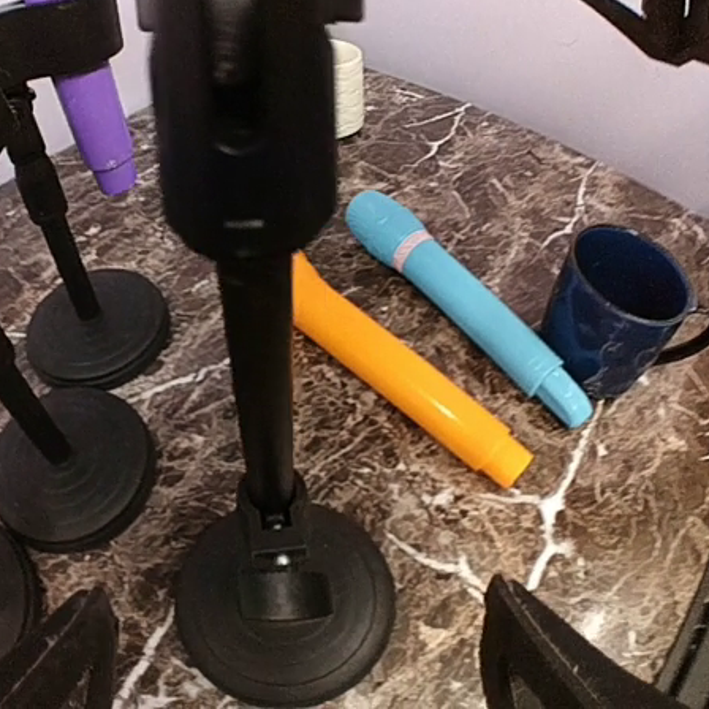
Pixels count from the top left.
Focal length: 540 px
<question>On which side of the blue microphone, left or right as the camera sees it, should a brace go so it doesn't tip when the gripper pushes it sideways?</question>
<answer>right</answer>
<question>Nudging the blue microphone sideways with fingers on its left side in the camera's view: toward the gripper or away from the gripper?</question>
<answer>away from the gripper</answer>
